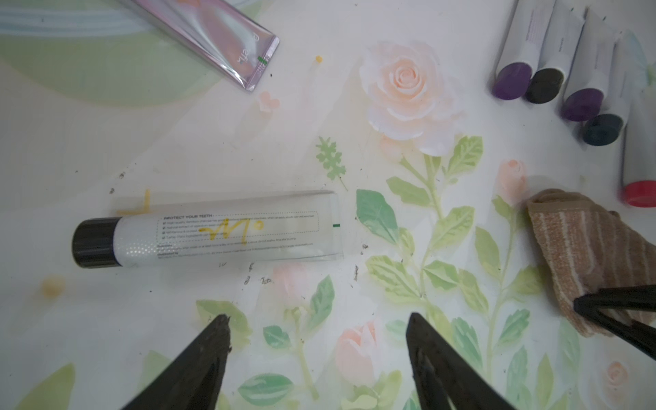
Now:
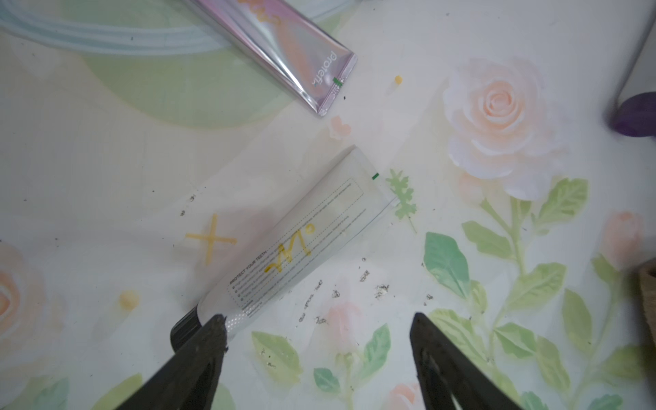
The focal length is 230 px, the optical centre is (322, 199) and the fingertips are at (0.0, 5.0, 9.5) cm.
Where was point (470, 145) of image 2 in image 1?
[386, 112]
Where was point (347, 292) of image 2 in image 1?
[289, 250]
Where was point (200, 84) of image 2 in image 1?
[123, 65]
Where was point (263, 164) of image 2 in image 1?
[195, 138]
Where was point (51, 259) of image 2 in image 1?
out of view
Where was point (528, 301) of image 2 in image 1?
[448, 241]
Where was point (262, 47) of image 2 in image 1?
[187, 30]
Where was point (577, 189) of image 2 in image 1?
[475, 144]
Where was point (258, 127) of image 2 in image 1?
[187, 104]
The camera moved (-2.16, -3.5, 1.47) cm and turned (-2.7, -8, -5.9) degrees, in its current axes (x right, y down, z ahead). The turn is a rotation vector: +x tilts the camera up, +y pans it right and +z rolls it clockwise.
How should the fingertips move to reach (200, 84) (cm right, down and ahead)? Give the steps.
In image 1: (123, 65)
Lens distortion: small
Without the rotation = (123, 65) rotated by (2.7, 8, 5.9) degrees = (182, 47)
Shift in y = 47 - 84 = -37 px
Pixels from centre = 47 - 199 = -152 px
Depth = (focal length * move down - pixels from centre * move ahead) / shift = (230 * (-3.5) - (-152) * 1.47) / (-37) = (-805 - (-223.44)) / (-37) = -581.56 / (-37) = 15.7 cm
Right of the camera ~ -8.4 cm
Down from the camera ~ -7.4 cm
From the fingertips = (right, down, depth) - fingertips = (-8.4, -7.4, 15.7) - (0.0, 5.0, 9.5) = (-8.4, -12.4, 6.2) cm
If I closed now, would that point be between the fingertips? no
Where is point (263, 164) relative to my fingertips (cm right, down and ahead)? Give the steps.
In image 1: (195, 138)
Lens distortion: small
Without the rotation = (195, 138) rotated by (2.7, 8, 5.9) degrees = (240, 120)
Shift in y = 120 - 164 = -44 px
Pixels from centre = 120 - 199 = -79 px
Depth = (focal length * move down - pixels from centre * move ahead) / shift = (230 * (-3.5) - (-79) * 1.47) / (-44) = (-805 - (-116.13)) / (-44) = -688.87 / (-44) = 15.7 cm
Right of the camera = (x - centre x) * depth / focal length = (263 - 322) * 15.7 / 230 = -4.0 cm
Down from the camera = (y - centre y) * depth / focal length = (164 - 199) * 15.7 / 230 = -2.4 cm
From the fingertips = (right, down, depth) - fingertips = (-4.0, -2.4, 15.7) - (0.0, 5.0, 9.5) = (-4.0, -7.4, 6.2) cm
If I closed now, would that point be between the fingertips? no
